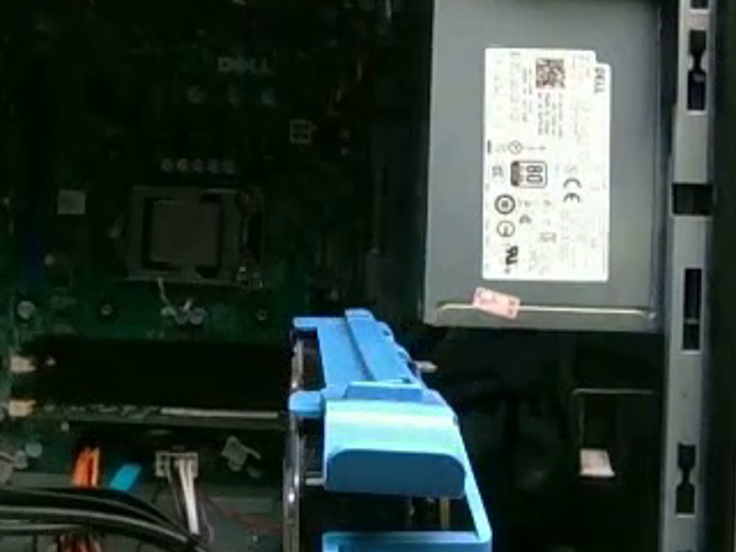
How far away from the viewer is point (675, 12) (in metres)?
0.299

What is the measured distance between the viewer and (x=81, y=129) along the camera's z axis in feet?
1.403

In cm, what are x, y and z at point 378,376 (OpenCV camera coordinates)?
(0.1, 1.4, 13.3)

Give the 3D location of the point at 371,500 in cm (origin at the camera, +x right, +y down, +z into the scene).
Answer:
(0.0, 2.7, 11.3)

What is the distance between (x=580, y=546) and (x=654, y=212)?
18.5 centimetres

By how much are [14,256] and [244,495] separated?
0.509 ft

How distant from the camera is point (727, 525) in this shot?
303mm

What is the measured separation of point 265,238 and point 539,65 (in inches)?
7.02

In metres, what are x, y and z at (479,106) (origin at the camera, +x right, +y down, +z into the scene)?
(0.037, -0.057, 0.304)

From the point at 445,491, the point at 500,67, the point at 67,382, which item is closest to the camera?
the point at 445,491

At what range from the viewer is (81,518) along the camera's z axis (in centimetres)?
37.4

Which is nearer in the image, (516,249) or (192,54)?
(516,249)

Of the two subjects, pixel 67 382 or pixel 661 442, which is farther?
pixel 67 382

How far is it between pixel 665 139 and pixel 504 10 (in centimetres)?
6.9

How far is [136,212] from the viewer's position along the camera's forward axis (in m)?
0.429

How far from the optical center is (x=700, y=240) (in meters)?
0.302

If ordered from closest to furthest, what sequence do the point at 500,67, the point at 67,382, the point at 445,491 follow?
the point at 445,491 < the point at 500,67 < the point at 67,382

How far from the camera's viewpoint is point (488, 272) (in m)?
0.306

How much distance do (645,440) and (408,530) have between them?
0.217m

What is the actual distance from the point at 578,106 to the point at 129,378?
9.59 inches

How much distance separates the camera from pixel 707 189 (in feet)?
0.989

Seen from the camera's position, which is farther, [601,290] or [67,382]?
[67,382]

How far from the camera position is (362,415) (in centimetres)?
11.6
